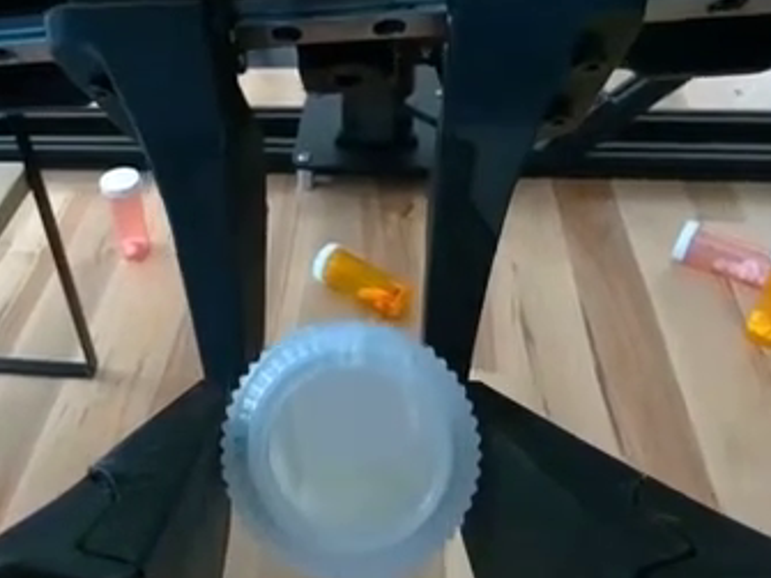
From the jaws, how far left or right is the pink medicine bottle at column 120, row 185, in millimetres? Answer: left: 124
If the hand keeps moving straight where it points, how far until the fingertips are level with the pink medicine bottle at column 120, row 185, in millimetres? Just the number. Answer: 403
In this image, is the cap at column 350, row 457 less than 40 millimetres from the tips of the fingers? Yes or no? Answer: Yes
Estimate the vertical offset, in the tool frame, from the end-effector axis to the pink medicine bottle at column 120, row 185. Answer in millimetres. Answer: down: 53
